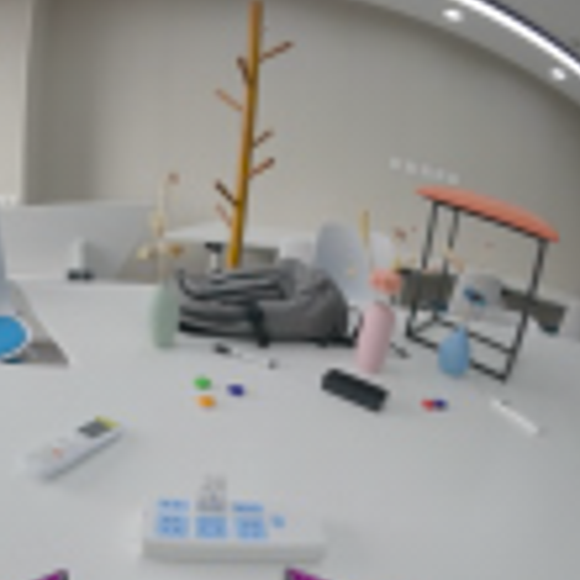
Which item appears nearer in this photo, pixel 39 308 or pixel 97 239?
pixel 39 308

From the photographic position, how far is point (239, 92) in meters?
2.906

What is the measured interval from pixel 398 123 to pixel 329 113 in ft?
1.696

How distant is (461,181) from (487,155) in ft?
1.210

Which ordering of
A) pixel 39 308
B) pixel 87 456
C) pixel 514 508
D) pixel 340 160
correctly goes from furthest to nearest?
pixel 340 160 > pixel 39 308 > pixel 514 508 > pixel 87 456

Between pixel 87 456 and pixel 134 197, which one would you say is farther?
pixel 134 197

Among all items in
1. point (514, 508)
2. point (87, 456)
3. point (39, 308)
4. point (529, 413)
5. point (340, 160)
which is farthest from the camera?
point (340, 160)

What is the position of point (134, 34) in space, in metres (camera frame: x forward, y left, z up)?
(2.645, 0.885, 1.802)

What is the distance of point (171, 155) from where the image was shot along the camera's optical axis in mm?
2939

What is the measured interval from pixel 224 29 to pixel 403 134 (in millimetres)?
1426

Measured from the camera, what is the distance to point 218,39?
2770mm

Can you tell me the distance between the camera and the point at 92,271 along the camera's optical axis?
6.089ft

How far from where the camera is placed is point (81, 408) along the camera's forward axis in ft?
2.273

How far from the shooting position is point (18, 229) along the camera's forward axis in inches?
65.68

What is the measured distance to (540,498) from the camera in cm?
68.2

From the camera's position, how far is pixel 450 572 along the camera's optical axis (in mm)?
486

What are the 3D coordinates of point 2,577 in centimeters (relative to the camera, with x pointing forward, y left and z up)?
(33.7, 28.9, -28.8)

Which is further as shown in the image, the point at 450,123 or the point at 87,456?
the point at 450,123

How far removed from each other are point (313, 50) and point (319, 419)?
2.903 metres

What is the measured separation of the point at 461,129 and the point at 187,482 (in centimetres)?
347.7

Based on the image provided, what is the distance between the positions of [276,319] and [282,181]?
2220 millimetres

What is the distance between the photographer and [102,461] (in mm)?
572

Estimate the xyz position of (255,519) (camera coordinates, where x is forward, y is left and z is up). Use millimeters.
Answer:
(486, 32, -262)
